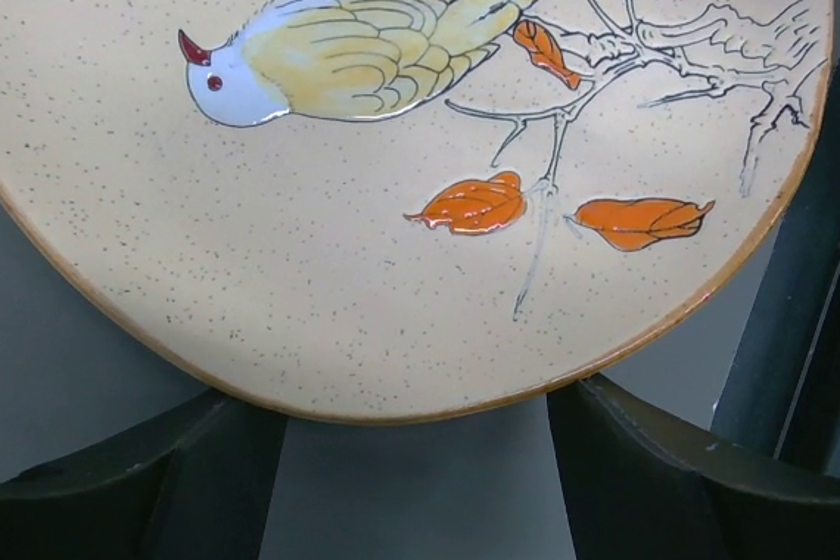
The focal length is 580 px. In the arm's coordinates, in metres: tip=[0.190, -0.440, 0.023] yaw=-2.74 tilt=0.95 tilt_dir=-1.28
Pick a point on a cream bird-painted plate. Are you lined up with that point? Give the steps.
Cream bird-painted plate: pixel (380, 179)
Going straight down, the gripper lands at: (413, 365)
Error right in the picture ~ -0.010 m
Error up in the picture ~ 0.043 m
Picture right, in the arm's axes = (cos(yaw), sin(yaw)) = (cos(-2.74), sin(-2.74)) = (-0.920, -0.391)
Picture up, in the arm's axes = (-sin(yaw), cos(yaw)) = (0.391, -0.920)
Move = error right * picture right + error up * picture up = -0.010 * (-0.920, -0.391) + 0.043 * (0.391, -0.920) = (0.026, -0.036) m
Goal = tip + move = (0.190, -0.440) + (0.026, -0.036) = (0.216, -0.476) m
Distance to move = sqrt(0.026**2 + (-0.036)**2) = 0.044 m
Lined up (within 0.02 m)? 0.044 >= 0.02, so no
